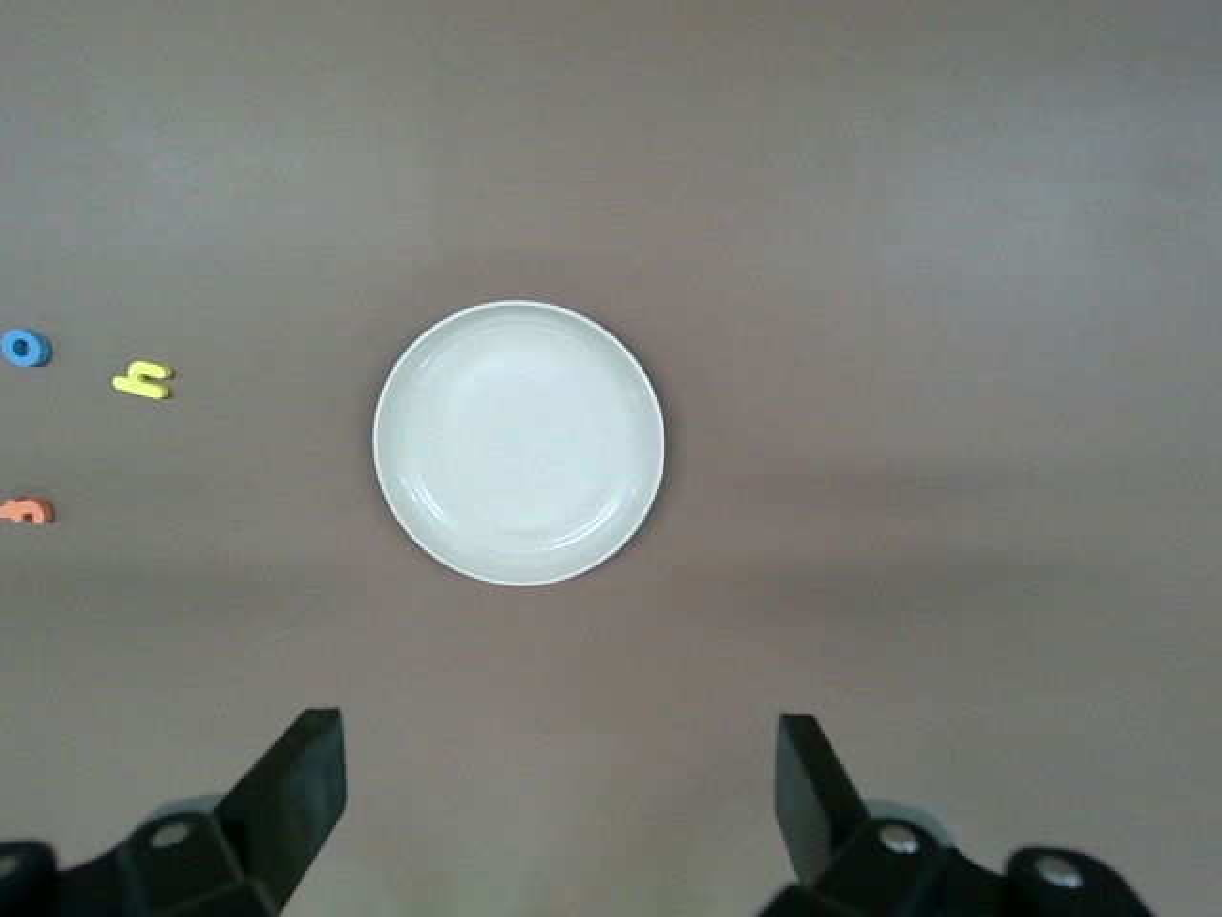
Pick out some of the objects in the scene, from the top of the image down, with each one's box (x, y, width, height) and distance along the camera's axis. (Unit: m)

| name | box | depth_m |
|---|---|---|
| white plate | [372, 300, 292, 286] | 0.525 |
| blue letter o | [0, 329, 50, 40] | 0.504 |
| orange toy letter | [0, 499, 53, 26] | 0.518 |

